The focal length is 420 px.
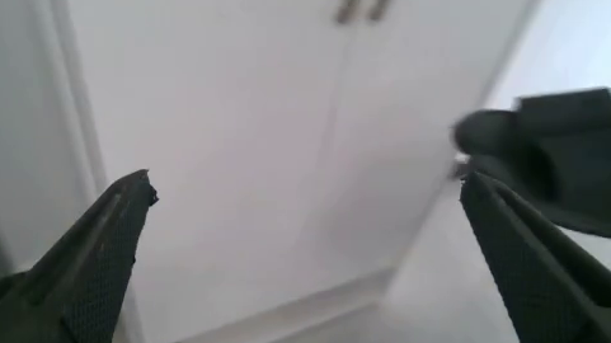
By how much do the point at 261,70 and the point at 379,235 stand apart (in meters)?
0.421

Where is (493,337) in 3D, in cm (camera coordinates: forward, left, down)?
(72.1, -32.5, 28.8)

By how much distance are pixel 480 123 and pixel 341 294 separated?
432 mm

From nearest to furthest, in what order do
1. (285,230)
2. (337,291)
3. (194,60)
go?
(194,60) < (285,230) < (337,291)

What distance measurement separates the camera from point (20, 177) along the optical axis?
549mm

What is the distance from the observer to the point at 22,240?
60.9 centimetres

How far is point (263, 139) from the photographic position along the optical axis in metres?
0.398

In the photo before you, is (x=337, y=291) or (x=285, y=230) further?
(x=337, y=291)

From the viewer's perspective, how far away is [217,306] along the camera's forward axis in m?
0.565

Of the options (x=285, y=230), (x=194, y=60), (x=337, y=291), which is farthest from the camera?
(x=337, y=291)

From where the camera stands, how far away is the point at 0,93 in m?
0.477

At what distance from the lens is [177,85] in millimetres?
321

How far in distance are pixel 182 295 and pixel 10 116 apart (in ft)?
1.024

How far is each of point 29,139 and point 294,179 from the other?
1.186ft

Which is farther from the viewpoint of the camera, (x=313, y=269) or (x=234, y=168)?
(x=313, y=269)

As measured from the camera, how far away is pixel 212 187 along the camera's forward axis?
405mm

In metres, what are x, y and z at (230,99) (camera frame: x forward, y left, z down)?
(0.351, 0.064, -0.060)

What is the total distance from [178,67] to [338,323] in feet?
1.723

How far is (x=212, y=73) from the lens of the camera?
0.328 metres

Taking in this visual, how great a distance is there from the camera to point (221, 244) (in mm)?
473

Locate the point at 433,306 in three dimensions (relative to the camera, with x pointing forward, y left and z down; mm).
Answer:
(744, -229, 243)

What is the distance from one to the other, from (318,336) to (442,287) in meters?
0.265

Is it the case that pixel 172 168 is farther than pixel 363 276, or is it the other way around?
pixel 363 276
